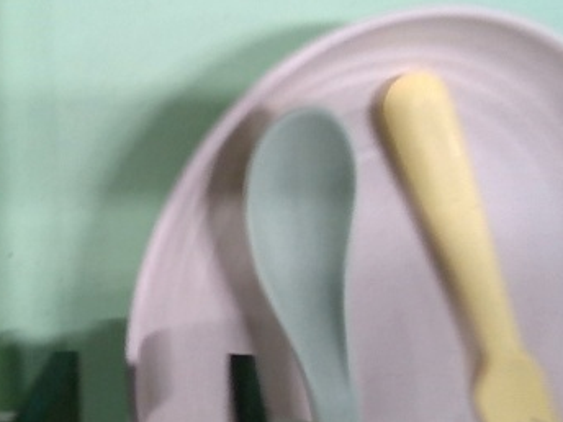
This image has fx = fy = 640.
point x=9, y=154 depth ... 157 mm
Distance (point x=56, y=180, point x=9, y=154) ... 14 mm
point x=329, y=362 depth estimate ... 189 mm
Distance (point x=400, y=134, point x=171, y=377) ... 98 mm
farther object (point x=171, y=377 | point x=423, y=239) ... Point x=423, y=239
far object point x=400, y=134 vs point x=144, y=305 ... Point x=400, y=134
